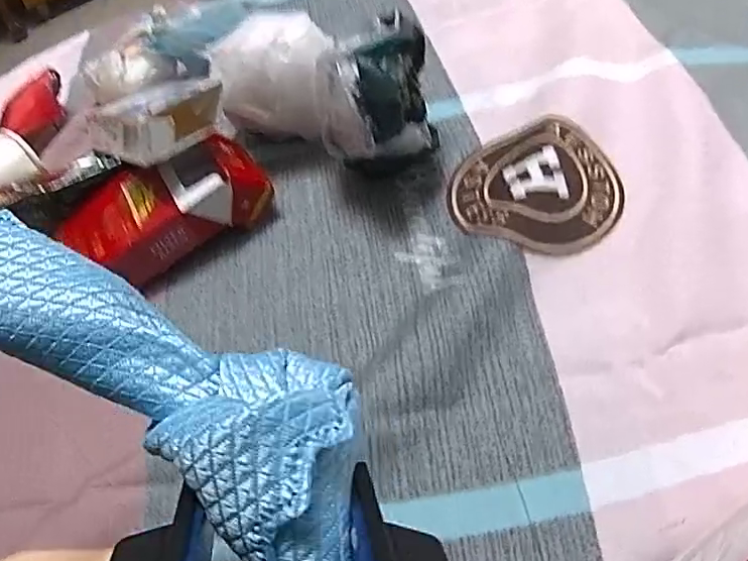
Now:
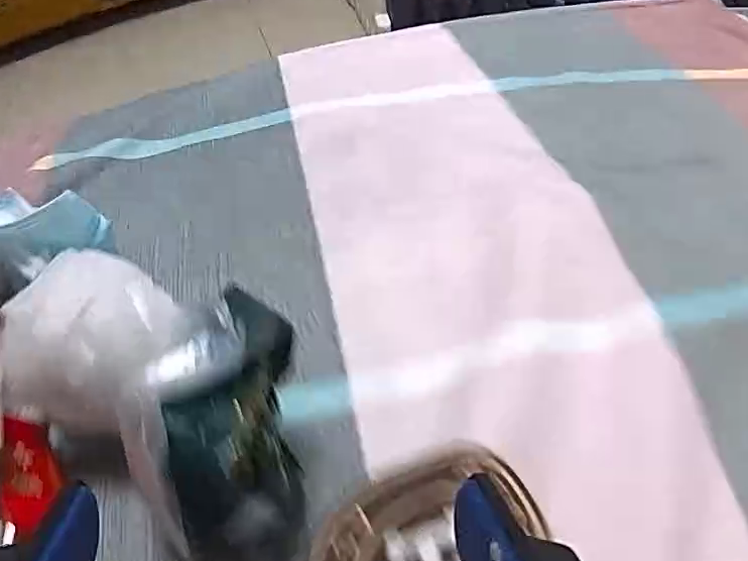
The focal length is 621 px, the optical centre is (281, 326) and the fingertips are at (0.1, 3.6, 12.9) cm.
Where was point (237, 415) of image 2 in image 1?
[400, 62]
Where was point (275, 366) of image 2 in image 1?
[416, 59]
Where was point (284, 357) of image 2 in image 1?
[421, 56]
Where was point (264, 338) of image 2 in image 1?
[410, 34]
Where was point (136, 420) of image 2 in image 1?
[331, 74]
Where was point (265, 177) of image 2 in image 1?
[377, 1]
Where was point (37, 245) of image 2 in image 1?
[213, 37]
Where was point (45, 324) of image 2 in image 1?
[249, 45]
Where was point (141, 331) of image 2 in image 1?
[322, 43]
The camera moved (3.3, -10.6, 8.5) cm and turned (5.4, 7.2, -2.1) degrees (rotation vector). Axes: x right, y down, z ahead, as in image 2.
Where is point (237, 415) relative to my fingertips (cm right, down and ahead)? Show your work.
Match in image 1: (400, 62)
Lens distortion: too large to triangulate
Estimated depth ≈ 16.0 cm
Right of the camera = (x − centre x) × depth ÷ focal length = (237 − 281) × 16.0 ÷ 621 = -1.1 cm
Down from the camera = (y − centre y) × depth ÷ focal length = (415 − 326) × 16.0 ÷ 621 = 2.3 cm
Offset = (right, down, depth) − fingertips = (-1.1, 2.3, 16.0) − (0.1, 3.6, 12.9) = (-1.2, -1.3, 3.1) cm
Is that point where the fingertips would close? no
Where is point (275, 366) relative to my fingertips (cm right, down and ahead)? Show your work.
Match in image 1: (416, 59)
Lens distortion: too large to triangulate
Estimated depth ≈ 17.8 cm
Right of the camera = (x − centre x) × depth ÷ focal length = (275 − 281) × 17.8 ÷ 621 = -0.2 cm
Down from the camera = (y − centre y) × depth ÷ focal length = (366 − 326) × 17.8 ÷ 621 = 1.1 cm
Offset = (right, down, depth) − fingertips = (-0.2, 1.1, 17.8) − (0.1, 3.6, 12.9) = (-0.3, -2.5, 4.9) cm
Is that point where the fingertips would close? no
